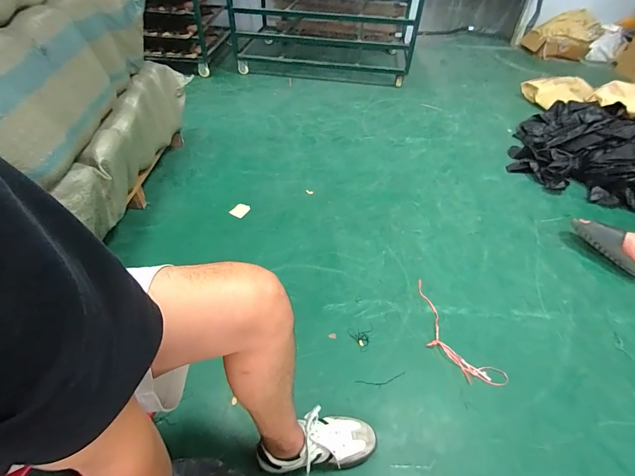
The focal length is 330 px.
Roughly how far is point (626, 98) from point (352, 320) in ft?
6.497

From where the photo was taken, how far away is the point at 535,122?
5.839 ft

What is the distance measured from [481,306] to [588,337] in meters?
0.302

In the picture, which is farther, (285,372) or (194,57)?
(194,57)

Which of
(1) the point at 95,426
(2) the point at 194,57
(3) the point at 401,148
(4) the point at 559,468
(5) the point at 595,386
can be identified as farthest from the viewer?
(2) the point at 194,57

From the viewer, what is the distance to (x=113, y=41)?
1118 mm

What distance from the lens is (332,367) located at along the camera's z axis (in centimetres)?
89.8

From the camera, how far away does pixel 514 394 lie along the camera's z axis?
33.80 inches

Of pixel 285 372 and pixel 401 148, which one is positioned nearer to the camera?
pixel 285 372

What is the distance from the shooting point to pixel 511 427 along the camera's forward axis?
2.658ft

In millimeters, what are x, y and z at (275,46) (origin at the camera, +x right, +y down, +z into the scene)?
(-331, -1493, 2545)

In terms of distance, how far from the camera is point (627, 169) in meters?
1.378

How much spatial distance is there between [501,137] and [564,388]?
1395 millimetres

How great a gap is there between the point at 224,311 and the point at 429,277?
85.8 centimetres

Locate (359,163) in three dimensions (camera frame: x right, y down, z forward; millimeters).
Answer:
(209, -366, 1603)

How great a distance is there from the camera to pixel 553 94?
6.587 ft

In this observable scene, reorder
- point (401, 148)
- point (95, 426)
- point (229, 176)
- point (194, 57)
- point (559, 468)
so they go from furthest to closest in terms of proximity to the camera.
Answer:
point (194, 57)
point (401, 148)
point (229, 176)
point (559, 468)
point (95, 426)

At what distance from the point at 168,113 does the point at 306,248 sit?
0.814 metres

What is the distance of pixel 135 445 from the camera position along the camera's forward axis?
0.989 ft

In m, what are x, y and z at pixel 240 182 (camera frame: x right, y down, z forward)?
(-0.340, -0.244, 1.435)

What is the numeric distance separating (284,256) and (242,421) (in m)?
0.534

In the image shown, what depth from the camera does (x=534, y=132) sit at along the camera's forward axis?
5.728 feet

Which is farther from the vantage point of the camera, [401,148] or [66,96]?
[401,148]
